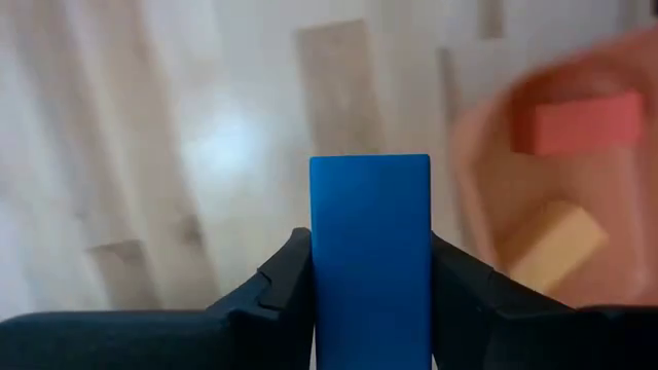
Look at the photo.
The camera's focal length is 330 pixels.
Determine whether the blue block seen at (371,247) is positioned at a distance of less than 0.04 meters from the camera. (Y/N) N.
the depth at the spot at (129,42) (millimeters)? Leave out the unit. 206
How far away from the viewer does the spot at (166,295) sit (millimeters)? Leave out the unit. 240
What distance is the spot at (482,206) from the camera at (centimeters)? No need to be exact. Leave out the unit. 23
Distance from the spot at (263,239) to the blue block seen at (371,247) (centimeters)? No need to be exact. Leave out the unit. 17
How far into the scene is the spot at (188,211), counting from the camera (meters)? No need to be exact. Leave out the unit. 0.23
